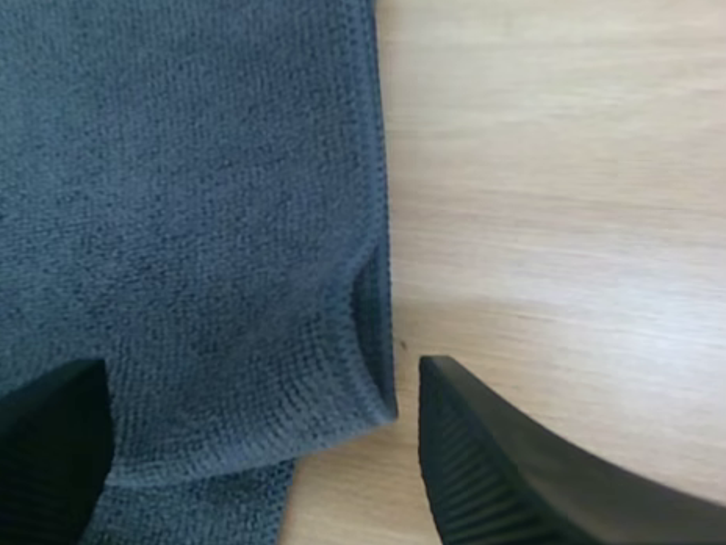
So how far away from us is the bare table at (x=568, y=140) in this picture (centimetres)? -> 15.0 cm
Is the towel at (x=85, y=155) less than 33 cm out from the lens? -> yes
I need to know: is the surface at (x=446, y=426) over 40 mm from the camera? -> yes
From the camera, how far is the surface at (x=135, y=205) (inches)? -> 5.7 in
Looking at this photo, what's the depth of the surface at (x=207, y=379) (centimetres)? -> 13.7 cm
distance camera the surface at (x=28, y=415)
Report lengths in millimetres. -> 91 mm
